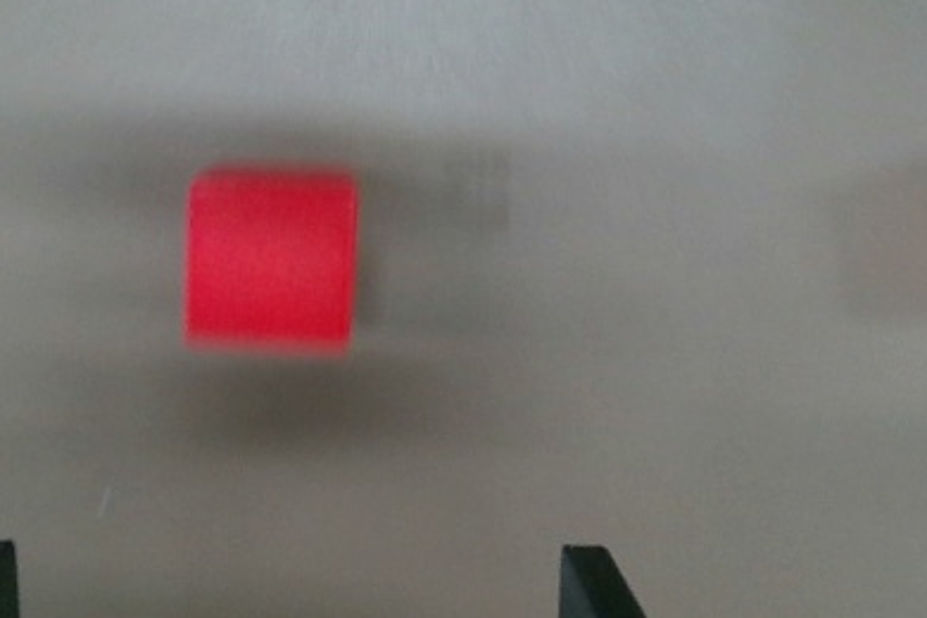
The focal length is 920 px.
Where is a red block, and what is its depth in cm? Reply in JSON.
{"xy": [272, 231], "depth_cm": 27.2}
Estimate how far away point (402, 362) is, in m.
0.328
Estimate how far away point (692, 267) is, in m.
0.322
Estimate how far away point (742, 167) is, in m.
0.316
